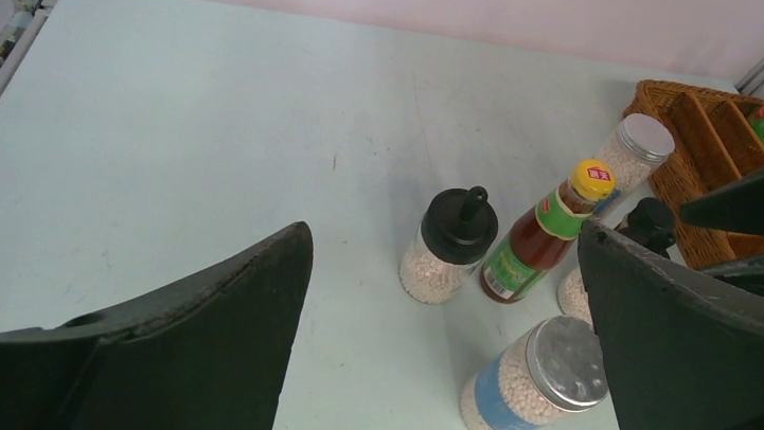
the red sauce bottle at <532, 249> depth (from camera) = 39 cm.
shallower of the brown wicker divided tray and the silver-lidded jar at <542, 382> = The silver-lidded jar.
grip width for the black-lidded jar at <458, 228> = 6 cm.
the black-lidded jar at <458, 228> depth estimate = 37 cm.
